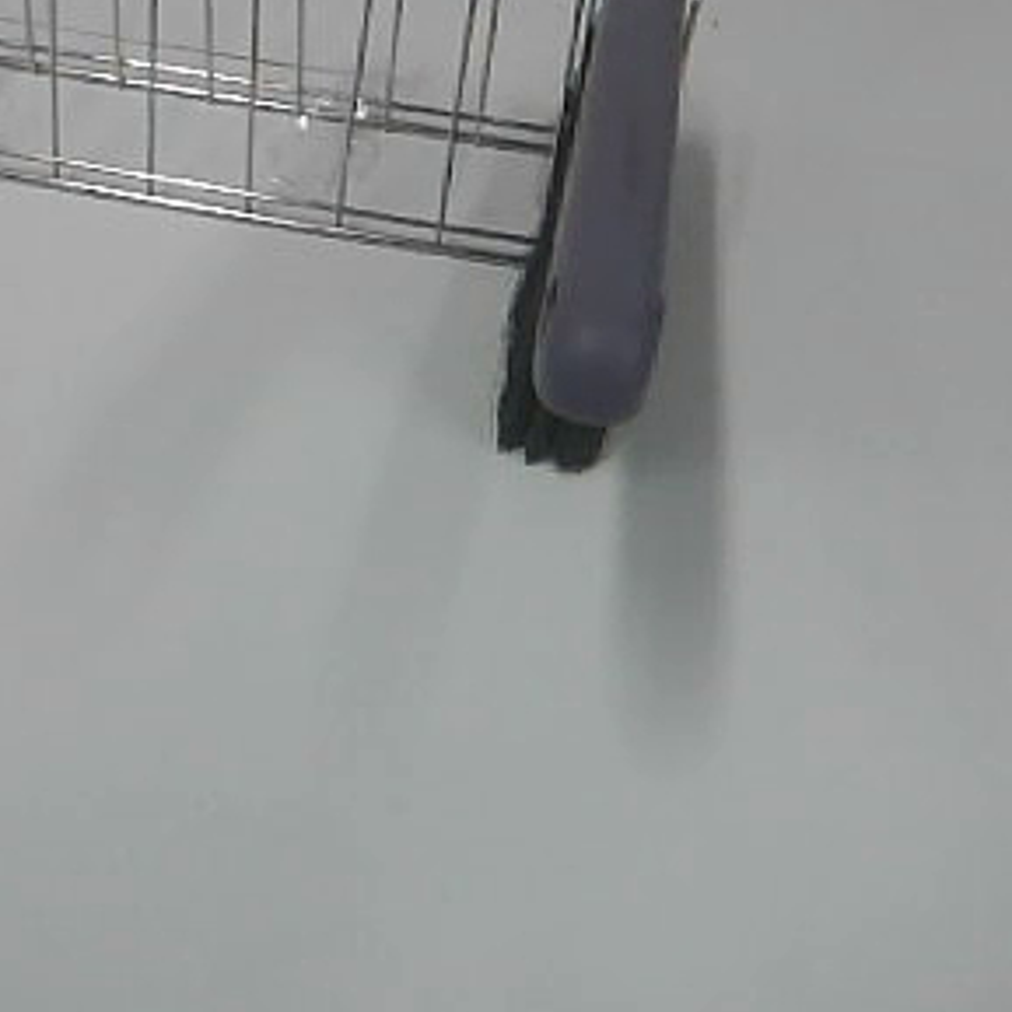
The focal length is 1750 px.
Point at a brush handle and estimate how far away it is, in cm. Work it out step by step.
Location: (611, 243)
Opposite edges: (567, 172), (668, 186)
Size in the image = sqrt((668 - 567)^2 + (186 - 172)^2) = 102 px
True size: about 2.6 cm
Depth = focal length * true size / size in the image = 1750 * 2.6 / 102 = 44.6 cm
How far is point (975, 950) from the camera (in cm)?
44.4
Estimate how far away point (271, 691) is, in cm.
48.6
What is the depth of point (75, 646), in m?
0.492
